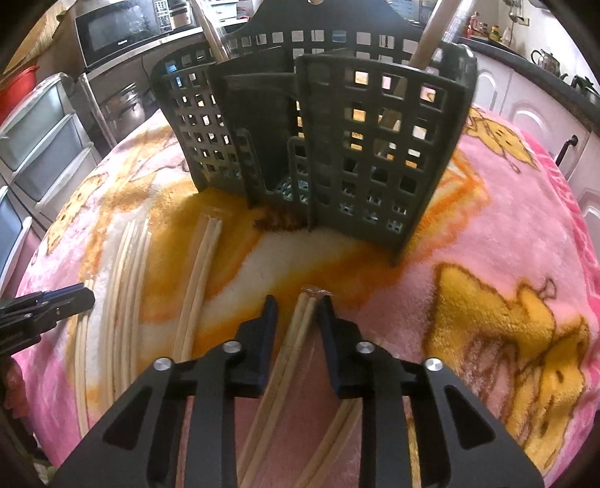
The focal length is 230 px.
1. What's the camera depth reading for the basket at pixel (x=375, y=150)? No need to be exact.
4 in
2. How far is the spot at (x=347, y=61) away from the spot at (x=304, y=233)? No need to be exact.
4 in
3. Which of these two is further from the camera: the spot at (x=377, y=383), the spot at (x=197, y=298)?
The spot at (x=197, y=298)
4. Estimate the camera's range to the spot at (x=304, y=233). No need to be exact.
6 in
